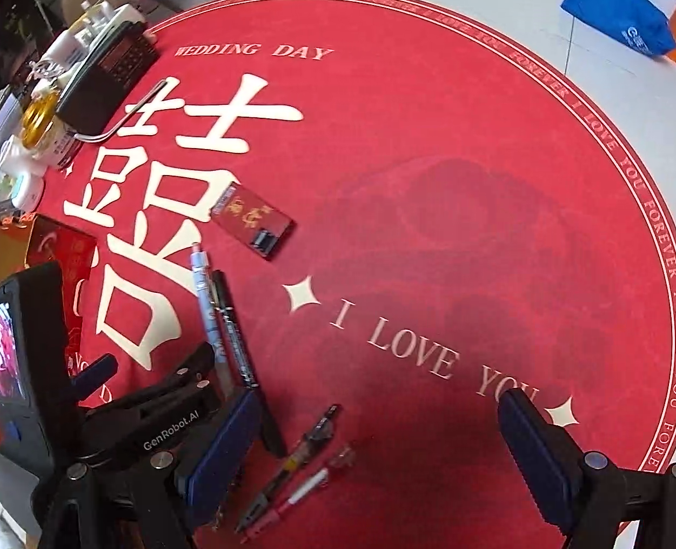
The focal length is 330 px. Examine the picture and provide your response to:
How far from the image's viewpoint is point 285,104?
269 millimetres

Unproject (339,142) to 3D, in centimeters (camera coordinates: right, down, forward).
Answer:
(-0.1, -10.3, 24.6)

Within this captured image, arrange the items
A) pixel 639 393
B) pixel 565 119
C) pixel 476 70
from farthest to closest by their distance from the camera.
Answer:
pixel 476 70 → pixel 565 119 → pixel 639 393

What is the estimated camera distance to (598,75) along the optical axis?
0.21 metres

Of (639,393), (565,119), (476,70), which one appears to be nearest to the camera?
(639,393)

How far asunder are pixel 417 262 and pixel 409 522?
0.18 metres

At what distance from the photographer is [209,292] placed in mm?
238

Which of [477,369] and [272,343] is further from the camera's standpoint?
[272,343]

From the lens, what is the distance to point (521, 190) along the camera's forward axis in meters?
0.20

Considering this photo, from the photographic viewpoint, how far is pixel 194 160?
11.08 inches

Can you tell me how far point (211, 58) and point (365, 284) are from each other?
1.115ft

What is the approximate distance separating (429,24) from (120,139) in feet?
1.24

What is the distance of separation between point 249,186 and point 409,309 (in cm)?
15.8

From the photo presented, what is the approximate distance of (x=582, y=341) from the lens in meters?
0.17

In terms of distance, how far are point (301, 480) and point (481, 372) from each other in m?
0.14

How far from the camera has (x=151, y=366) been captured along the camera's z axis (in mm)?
248

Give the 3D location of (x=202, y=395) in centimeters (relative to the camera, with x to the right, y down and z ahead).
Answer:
(-7.2, 6.1, 15.5)

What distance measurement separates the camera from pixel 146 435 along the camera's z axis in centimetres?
12.4

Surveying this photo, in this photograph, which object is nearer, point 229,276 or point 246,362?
point 246,362

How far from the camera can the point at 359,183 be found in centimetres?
23.4

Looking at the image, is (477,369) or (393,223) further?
(393,223)

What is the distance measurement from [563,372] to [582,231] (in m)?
0.10

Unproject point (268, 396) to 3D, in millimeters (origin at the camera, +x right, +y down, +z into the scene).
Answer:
(-49, 83, 217)
